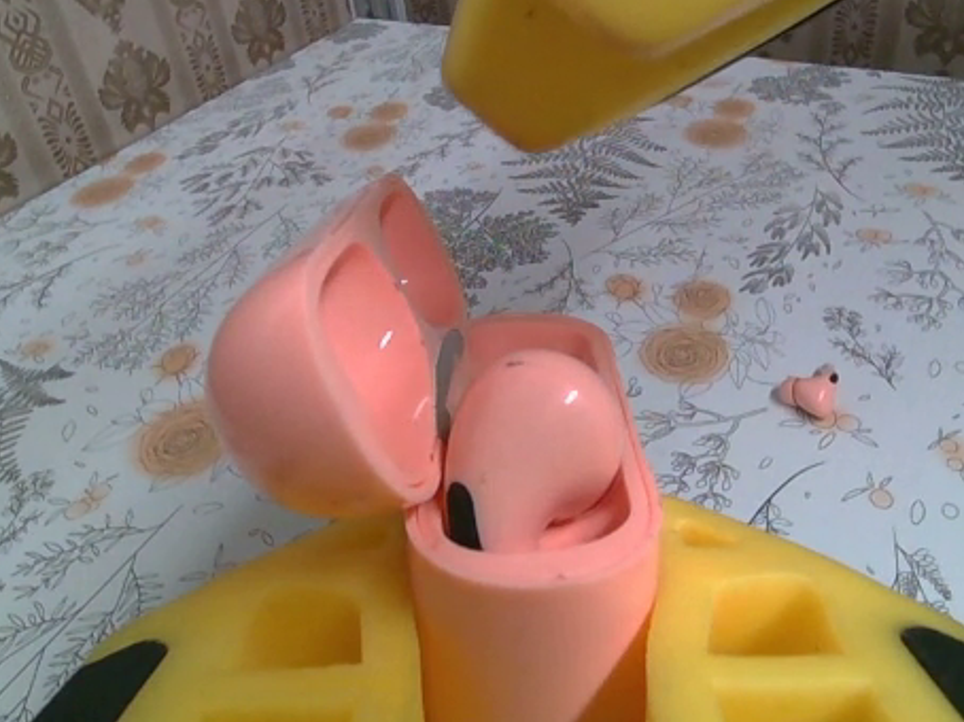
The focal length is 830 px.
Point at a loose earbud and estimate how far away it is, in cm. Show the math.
Position in the image: (812, 396)
Edge pixels: (773, 394), (837, 394)
Apparent size = 837 - 773 = 64 px
Physical size ≈ 2.7 cm
Distance = focal length × physical size / apparent size = 830 × 2.7 / 64 = 35.0 cm
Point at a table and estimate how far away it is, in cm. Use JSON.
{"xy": [85, 345], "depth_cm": 41.5}
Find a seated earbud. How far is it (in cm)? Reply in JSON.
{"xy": [521, 451], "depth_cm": 6.6}
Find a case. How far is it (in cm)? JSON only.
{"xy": [531, 589], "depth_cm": 5.9}
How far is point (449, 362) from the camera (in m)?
0.086
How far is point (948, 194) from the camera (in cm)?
45.9
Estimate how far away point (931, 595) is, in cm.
26.5
